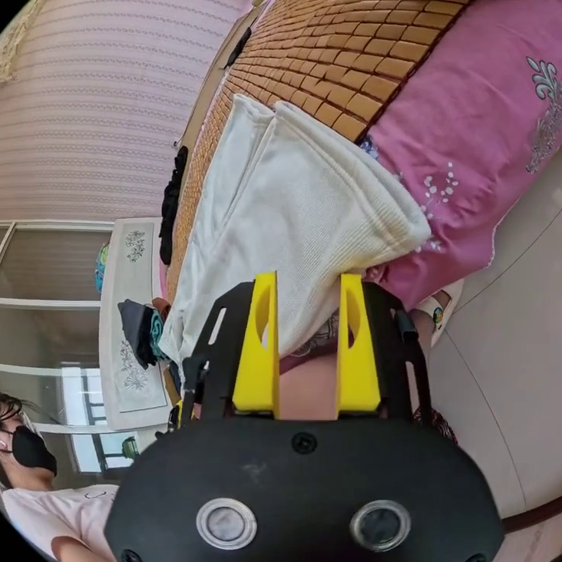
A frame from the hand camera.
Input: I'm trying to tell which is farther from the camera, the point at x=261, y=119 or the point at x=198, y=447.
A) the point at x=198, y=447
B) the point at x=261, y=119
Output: B) the point at x=261, y=119
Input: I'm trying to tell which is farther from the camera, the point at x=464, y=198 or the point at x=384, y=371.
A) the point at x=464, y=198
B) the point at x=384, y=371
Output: A) the point at x=464, y=198
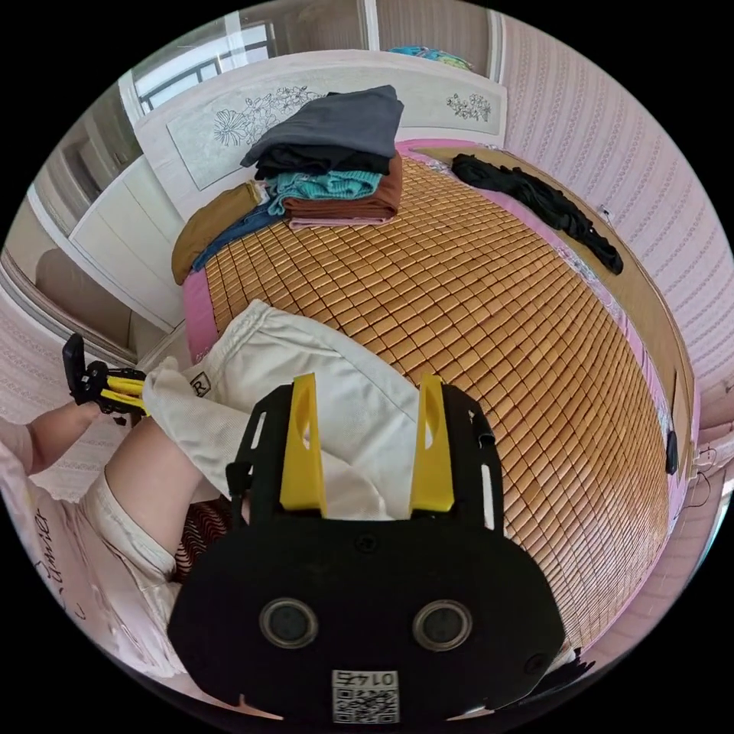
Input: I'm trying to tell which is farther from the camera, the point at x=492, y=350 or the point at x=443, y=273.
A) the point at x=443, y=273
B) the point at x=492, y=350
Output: A) the point at x=443, y=273
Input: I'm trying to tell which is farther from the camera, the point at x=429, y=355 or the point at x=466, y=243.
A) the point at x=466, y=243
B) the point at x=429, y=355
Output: A) the point at x=466, y=243
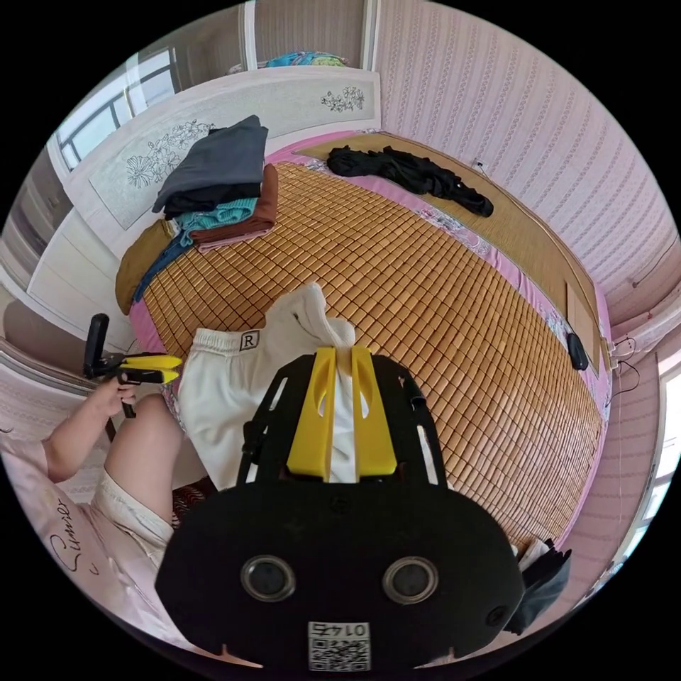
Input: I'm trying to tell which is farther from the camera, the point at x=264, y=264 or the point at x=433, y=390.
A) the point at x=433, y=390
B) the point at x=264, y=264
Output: B) the point at x=264, y=264
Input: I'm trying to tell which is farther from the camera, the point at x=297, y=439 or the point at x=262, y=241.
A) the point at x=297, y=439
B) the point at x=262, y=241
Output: B) the point at x=262, y=241
